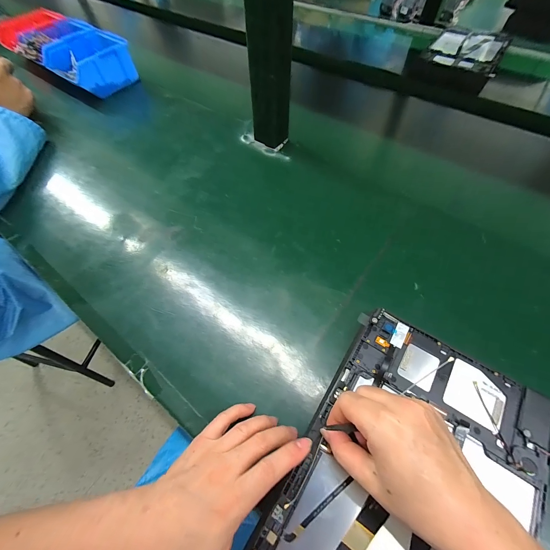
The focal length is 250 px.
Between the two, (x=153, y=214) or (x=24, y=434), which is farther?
(x=24, y=434)

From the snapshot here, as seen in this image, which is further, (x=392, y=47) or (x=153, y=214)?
(x=392, y=47)

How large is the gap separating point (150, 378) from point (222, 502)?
130 millimetres

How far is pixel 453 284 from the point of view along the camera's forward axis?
0.932 ft

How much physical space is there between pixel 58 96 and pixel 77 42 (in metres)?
0.12

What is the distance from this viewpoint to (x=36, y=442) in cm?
86.9

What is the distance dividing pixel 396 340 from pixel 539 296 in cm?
18.3

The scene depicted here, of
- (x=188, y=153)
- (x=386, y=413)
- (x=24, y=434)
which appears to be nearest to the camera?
(x=386, y=413)

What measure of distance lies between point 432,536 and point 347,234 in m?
0.27

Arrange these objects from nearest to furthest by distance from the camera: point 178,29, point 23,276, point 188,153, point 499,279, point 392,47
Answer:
point 499,279 < point 188,153 < point 23,276 < point 392,47 < point 178,29

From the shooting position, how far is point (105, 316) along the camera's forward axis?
27.7 cm

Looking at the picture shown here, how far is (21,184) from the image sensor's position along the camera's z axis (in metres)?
0.39

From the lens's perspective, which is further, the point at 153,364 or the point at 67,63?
the point at 67,63

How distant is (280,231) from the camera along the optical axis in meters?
0.34

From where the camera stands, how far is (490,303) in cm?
27.2

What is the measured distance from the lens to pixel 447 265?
296 mm

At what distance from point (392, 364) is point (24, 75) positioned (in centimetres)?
94.5

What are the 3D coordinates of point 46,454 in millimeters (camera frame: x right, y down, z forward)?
(-775, 609, 862)

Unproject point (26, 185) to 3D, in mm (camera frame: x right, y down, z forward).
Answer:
(-387, -139, 396)

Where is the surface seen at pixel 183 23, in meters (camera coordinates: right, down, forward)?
(-0.452, -1.245, 1.257)

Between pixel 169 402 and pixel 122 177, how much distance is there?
1.124 ft

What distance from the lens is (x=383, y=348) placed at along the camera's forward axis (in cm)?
22.6

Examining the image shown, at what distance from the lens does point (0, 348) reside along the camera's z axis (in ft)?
1.85
